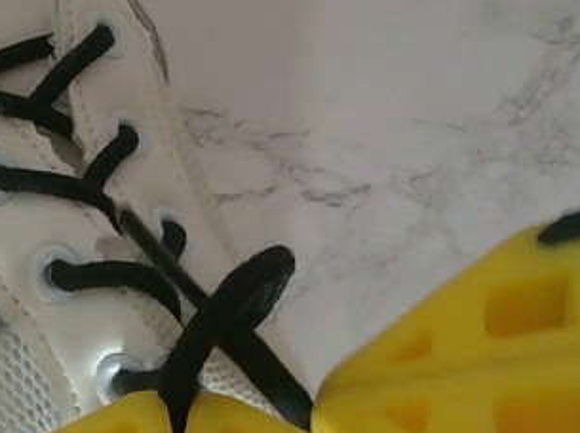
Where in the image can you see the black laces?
[63,185]

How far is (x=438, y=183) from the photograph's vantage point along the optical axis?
10.79 inches

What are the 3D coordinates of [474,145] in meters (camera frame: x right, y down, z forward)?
(0.067, -0.026, 0.289)

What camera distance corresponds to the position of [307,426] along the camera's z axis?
0.10 m

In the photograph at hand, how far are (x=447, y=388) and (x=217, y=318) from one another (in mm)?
27

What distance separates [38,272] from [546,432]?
74 millimetres

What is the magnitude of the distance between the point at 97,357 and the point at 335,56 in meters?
0.16

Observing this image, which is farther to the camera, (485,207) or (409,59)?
(485,207)

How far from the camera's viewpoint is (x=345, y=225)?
24.4 cm

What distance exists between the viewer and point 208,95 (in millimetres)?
213

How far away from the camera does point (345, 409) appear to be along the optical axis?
0.09 m

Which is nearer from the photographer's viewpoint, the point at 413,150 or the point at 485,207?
the point at 413,150

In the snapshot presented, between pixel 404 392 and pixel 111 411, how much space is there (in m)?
0.03

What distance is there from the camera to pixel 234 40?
22.0 centimetres

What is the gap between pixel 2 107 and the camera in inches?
4.49

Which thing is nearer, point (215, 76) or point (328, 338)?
point (215, 76)

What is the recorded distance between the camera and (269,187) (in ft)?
0.74

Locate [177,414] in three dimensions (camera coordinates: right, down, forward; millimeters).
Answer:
(-13, 23, 85)
